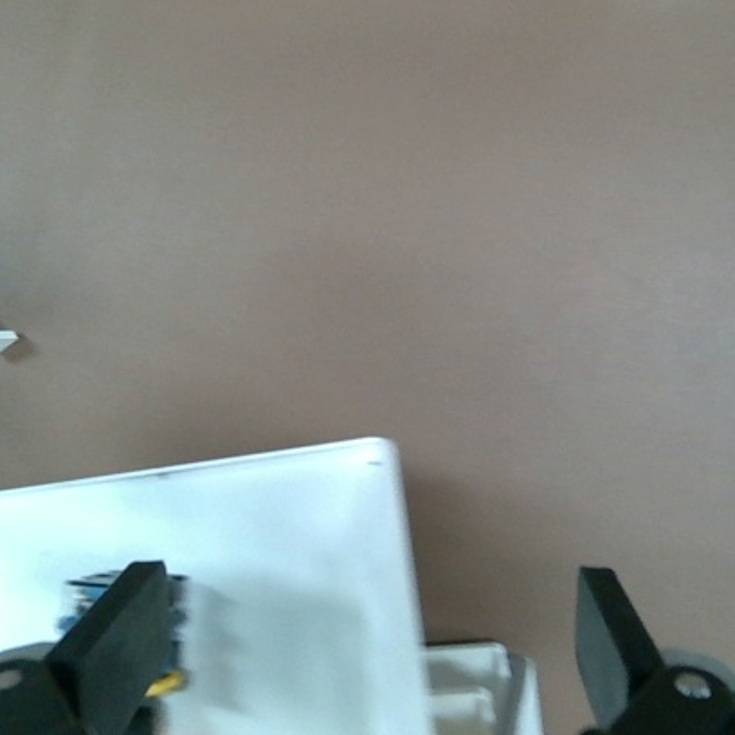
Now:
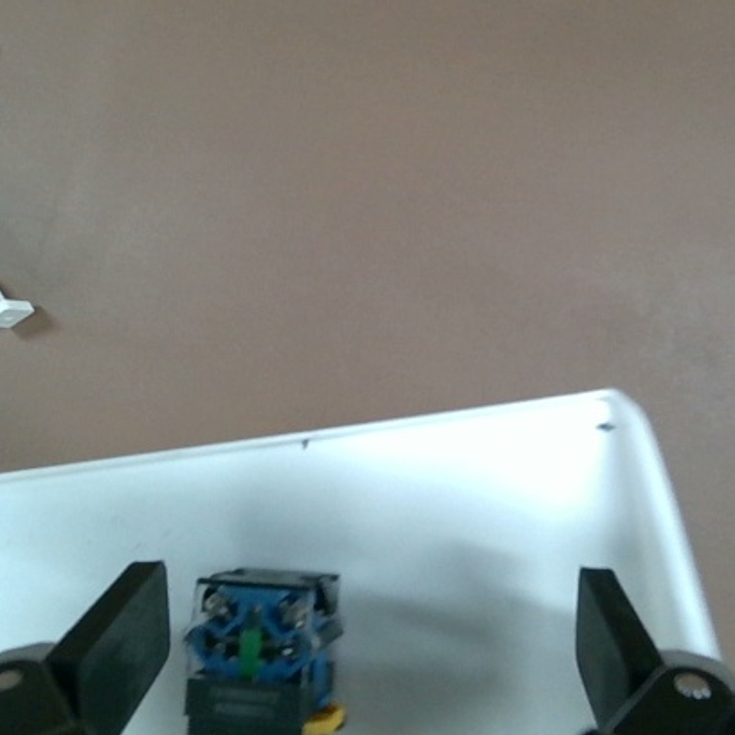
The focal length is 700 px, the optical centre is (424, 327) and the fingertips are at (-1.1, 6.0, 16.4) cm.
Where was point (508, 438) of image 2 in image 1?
[304, 475]
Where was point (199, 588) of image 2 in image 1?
[68, 588]
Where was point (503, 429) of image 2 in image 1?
[301, 468]
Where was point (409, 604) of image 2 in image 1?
[241, 598]
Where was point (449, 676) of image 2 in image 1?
[280, 654]
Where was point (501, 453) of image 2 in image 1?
[300, 486]
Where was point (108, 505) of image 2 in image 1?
[30, 522]
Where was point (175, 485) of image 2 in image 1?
[72, 509]
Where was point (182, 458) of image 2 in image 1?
[75, 487]
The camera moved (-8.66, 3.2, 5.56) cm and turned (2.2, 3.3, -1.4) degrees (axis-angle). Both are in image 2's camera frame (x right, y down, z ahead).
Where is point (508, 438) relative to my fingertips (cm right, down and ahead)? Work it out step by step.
Same point in image 1: (304, 475)
Lens distortion: small
With the camera's turn undone = (304, 475) rotated by (-2.2, -3.3, 1.4) degrees = (257, 502)
Disparity in x = 257 - 508 = -251 px
Pixels from centre = 257 - 424 = -167 px
Depth = (focal length · move right - pixels from centre · move ahead) / disparity = (700 · (-8.66) - (-167) · 5.56) / (-251) = (-6062 - (-928.52)) / (-251) = -5133.48 / (-251) = 20.5 cm
Right of the camera = (x - centre x) · depth / focal length = (508 - 424) · 20.5 / 700 = 2.5 cm
Down from the camera = (y - centre y) · depth / focal length = (438 - 327) · 20.5 / 700 = 3.3 cm
Offset = (right, down, depth) - fingertips = (2.5, 3.3, 20.5) - (-1.1, 6.0, 16.4) = (3.6, -2.7, 4.1) cm
Between the fingers? no
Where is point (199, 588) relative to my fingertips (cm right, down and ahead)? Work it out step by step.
Same point in image 1: (68, 588)
Lens distortion: small
With the camera's turn undone = (68, 588) rotated by (-2.2, -3.3, 1.4) degrees = (3, 618)
Disparity in x = 3 - 199 = -196 px
Pixels from centre = 3 - 424 = -421 px
Depth = (focal length · move right - pixels from centre · move ahead) / disparity = (700 · (-8.66) - (-421) · 5.56) / (-196) = (-6062 - (-2340.76)) / (-196) = -3721.24 / (-196) = 19.0 cm
Right of the camera = (x - centre x) · depth / focal length = (199 - 424) · 19.0 / 700 = -6.1 cm
Down from the camera = (y - centre y) · depth / focal length = (588 - 327) · 19.0 / 700 = 7.1 cm
Offset = (right, down, depth) - fingertips = (-6.1, 7.1, 19.0) - (-1.1, 6.0, 16.4) = (-5.0, 1.1, 2.6) cm
Between the fingers? no
